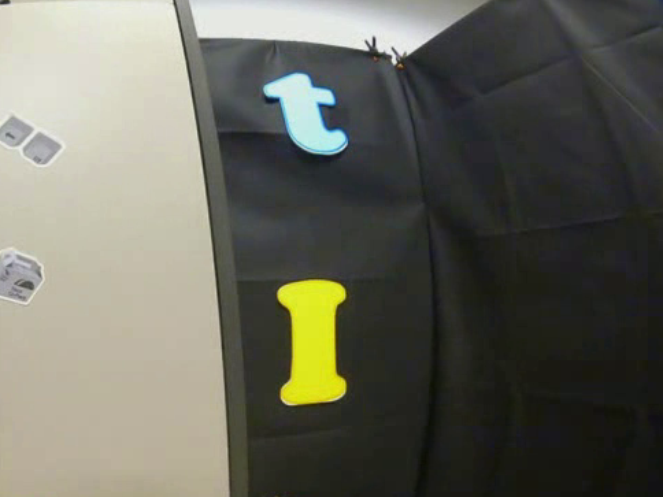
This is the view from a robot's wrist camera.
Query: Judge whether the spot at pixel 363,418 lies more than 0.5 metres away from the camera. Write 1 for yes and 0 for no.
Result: 1
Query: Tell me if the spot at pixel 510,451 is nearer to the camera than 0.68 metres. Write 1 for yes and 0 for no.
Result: 0
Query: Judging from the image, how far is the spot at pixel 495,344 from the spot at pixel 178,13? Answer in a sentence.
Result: In the real scene, the spot at pixel 495,344 and the spot at pixel 178,13 are separated by 0.993 metres, point to point.
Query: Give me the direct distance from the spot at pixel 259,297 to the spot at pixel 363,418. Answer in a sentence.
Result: As the crow flies, the spot at pixel 259,297 to the spot at pixel 363,418 is 0.458 metres.
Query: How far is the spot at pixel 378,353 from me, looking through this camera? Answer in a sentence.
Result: The spot at pixel 378,353 is at a depth of 1.131 metres.
